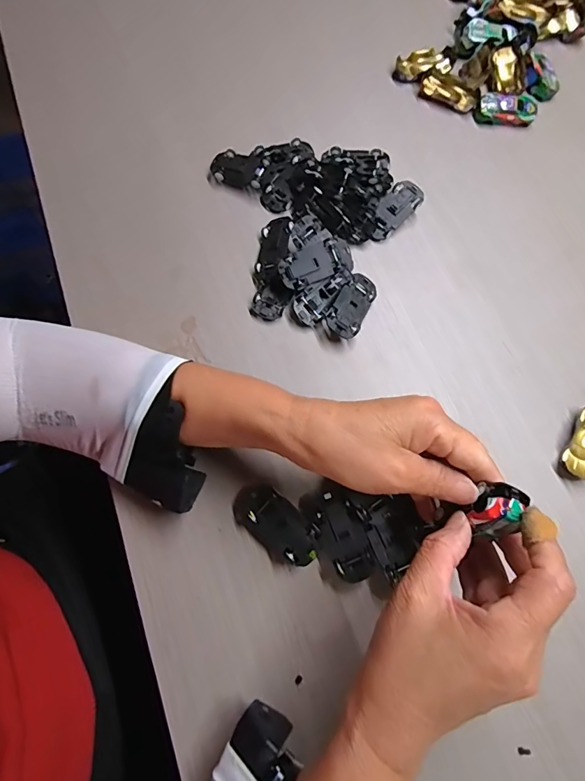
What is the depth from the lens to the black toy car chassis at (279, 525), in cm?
31.5
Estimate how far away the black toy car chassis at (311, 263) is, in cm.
37.0
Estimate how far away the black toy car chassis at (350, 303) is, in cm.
37.1
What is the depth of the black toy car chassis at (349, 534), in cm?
31.4
